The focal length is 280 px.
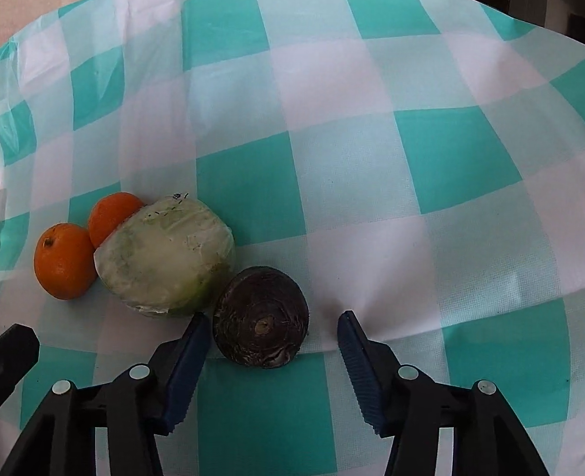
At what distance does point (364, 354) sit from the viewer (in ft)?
0.283

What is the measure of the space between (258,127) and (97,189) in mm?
118

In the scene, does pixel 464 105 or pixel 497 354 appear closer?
pixel 497 354

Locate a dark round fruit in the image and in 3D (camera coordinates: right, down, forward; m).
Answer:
[260,316], at (-0.012, 0.030, 0.102)

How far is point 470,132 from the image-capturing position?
0.117m

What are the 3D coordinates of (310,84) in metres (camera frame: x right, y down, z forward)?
(0.011, -0.085, 0.139)

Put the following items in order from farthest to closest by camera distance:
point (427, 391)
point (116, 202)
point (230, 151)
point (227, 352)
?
1. point (230, 151)
2. point (116, 202)
3. point (227, 352)
4. point (427, 391)

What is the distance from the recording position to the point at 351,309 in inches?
4.87

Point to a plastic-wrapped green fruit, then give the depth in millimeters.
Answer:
(167, 257), 107 millimeters

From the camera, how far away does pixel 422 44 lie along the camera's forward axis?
0.421 ft

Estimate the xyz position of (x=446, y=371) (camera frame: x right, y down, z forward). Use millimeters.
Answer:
(68, 57, 98)

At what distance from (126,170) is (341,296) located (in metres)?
0.151

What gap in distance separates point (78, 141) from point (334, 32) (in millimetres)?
198

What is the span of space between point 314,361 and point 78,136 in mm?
226

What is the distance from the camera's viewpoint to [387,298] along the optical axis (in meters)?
0.120

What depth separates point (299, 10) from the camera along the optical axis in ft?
0.429

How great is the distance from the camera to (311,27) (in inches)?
5.27

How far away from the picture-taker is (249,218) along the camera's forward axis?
140 mm
